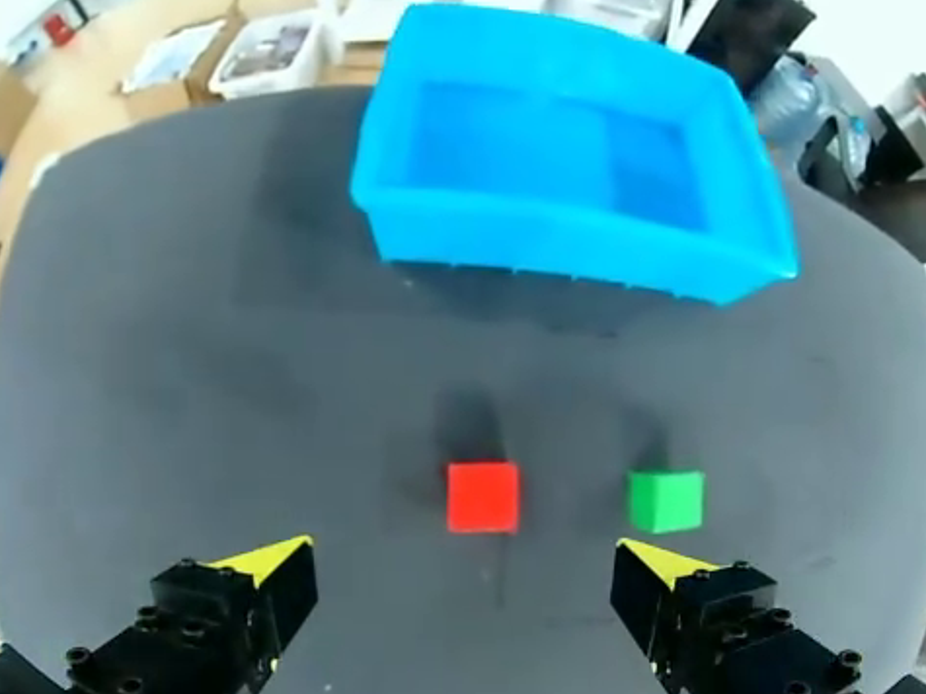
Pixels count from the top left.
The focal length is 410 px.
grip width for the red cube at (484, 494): 3.2cm
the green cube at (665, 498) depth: 18.3cm
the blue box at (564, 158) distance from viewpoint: 23.3cm
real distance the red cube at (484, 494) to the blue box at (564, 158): 21.3cm
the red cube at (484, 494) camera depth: 17.7cm
